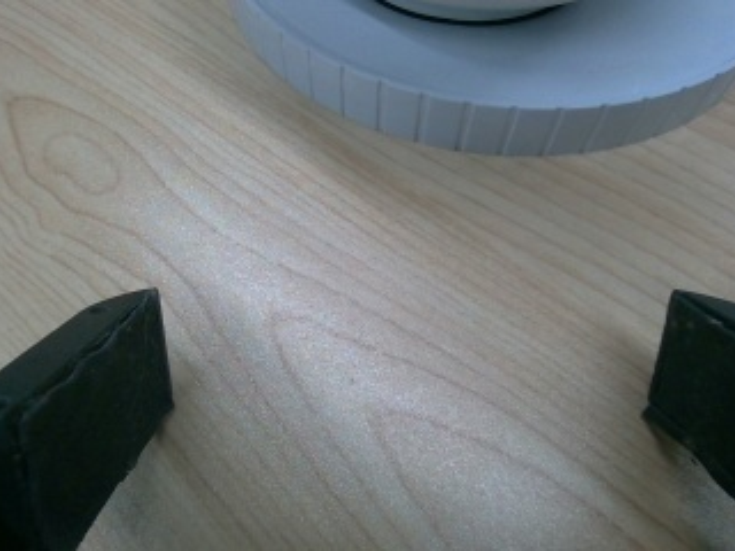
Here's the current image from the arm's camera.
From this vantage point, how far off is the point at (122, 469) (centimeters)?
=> 6.8 cm
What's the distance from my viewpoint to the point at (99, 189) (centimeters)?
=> 11.7 cm
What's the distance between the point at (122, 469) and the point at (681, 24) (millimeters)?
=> 153 mm
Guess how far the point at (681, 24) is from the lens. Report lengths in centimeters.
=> 12.3 cm
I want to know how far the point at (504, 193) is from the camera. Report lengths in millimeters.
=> 116 mm
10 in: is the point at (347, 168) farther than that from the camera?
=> nope
